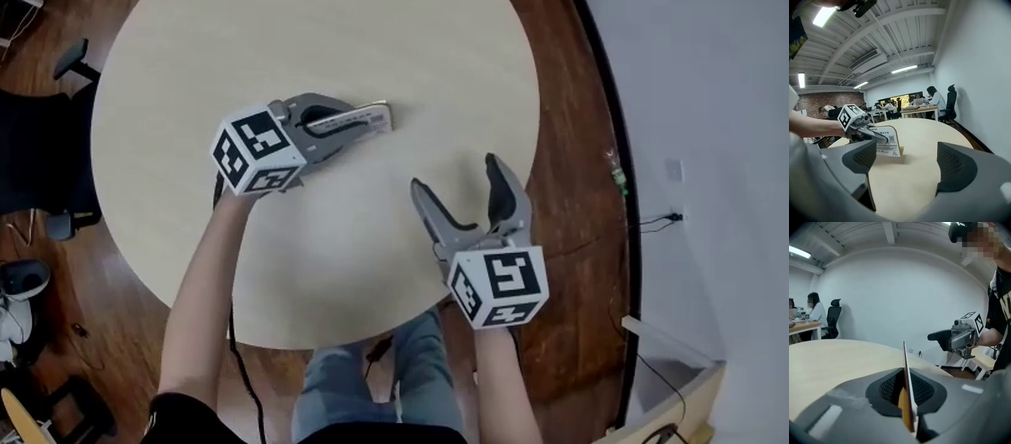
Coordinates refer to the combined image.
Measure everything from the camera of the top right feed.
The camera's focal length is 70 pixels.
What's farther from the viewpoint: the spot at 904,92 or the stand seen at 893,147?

The spot at 904,92

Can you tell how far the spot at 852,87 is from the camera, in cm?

371.9 centimeters

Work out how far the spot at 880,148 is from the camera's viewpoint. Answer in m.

0.195 meters

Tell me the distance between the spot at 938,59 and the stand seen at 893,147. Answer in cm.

314.7 centimeters

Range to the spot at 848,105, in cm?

20.4 centimeters

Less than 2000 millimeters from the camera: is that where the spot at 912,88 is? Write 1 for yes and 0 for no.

0

